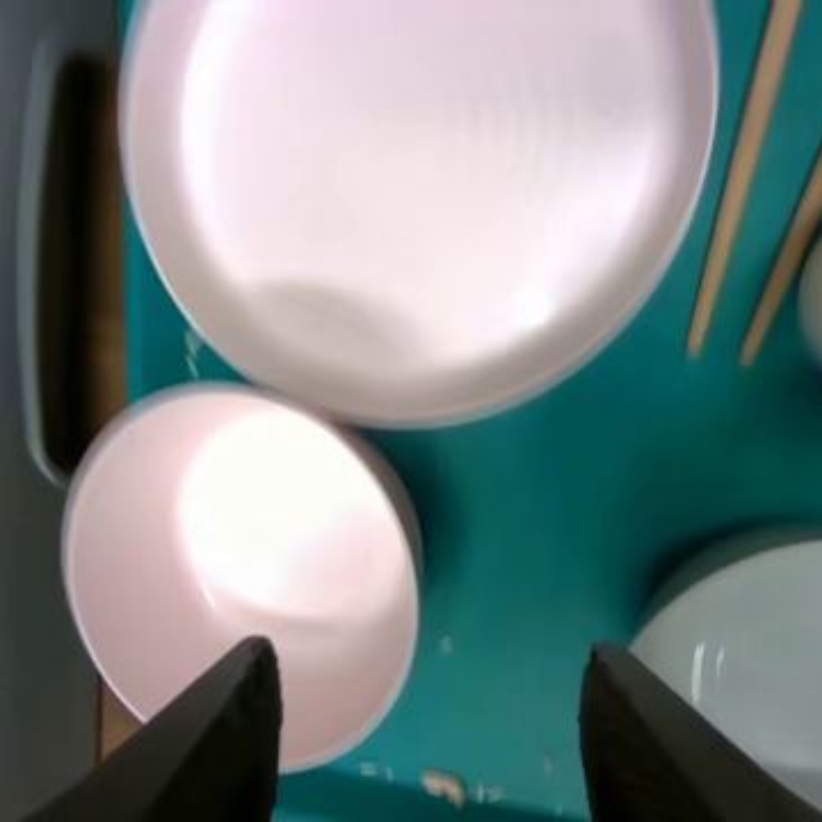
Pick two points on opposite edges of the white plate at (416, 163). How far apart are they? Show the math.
True size ≈ 17.6 cm
Opposite edges: (135, 212), (690, 212)
Size in pixels = 690 - 135 = 555 px
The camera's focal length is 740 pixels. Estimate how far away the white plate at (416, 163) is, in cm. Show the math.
Depth = focal length × true size / size in pixels = 740 × 17.6 / 555 = 23.5 cm
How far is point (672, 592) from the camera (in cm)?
23.0
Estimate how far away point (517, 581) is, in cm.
24.9
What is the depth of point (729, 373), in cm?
22.4
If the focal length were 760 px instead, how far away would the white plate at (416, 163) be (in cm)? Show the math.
Depth = focal length × true size / size in pixels = 760 × 17.6 / 555 = 24.1 cm
